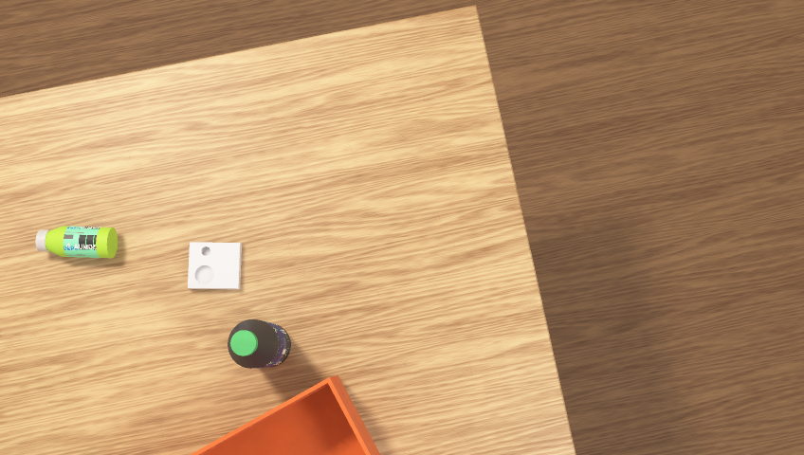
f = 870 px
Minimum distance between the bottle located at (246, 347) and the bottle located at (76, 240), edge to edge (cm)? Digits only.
22
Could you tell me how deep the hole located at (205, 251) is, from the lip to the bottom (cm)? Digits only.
1
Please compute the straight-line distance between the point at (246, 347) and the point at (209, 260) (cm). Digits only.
23
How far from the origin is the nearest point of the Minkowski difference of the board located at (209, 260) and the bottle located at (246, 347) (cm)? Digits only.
6
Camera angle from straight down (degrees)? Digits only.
9
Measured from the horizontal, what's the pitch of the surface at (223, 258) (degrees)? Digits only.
0
